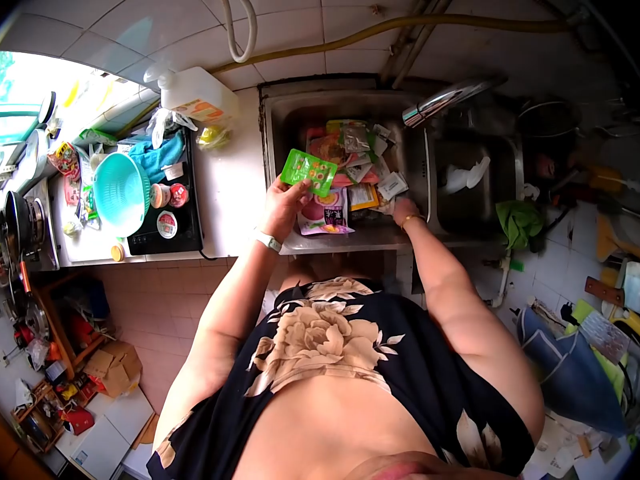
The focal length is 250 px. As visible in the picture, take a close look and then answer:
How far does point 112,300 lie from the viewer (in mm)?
1674

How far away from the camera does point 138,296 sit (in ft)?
5.311

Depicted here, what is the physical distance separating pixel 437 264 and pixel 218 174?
0.560 metres

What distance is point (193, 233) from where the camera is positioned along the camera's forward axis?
0.576 metres

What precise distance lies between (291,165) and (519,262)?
3.019 feet

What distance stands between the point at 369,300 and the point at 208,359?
0.241 meters

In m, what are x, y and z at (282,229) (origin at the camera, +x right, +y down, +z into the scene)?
(-0.070, -0.020, 0.450)

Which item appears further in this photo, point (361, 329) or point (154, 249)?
point (154, 249)

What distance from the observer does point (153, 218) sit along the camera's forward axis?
0.527m

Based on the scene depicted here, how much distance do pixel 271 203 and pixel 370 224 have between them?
0.393m

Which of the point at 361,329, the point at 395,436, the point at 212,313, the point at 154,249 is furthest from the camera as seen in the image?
the point at 154,249

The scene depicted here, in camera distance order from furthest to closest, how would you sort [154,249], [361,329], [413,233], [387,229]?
1. [387,229]
2. [154,249]
3. [413,233]
4. [361,329]

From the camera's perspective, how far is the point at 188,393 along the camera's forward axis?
0.200 meters

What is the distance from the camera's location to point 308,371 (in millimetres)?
240

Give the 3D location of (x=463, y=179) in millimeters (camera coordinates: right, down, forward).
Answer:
(354, -153, 518)

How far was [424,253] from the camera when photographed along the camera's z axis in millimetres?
462

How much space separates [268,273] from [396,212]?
37.5cm

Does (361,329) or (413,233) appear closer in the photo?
(361,329)

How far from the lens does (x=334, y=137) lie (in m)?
0.678

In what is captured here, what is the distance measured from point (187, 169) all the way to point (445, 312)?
62.0 cm

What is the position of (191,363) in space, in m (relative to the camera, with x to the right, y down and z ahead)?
(-0.172, 0.164, 0.266)

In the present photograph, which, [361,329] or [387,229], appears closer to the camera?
[361,329]

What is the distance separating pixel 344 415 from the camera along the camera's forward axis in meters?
0.190
